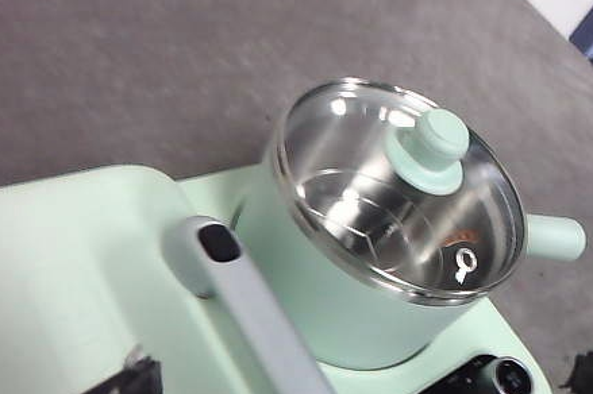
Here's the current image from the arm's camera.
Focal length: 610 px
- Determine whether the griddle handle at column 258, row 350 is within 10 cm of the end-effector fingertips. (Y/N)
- N
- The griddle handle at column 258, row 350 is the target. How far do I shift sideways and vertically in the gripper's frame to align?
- 5.0 cm left and 7.4 cm down
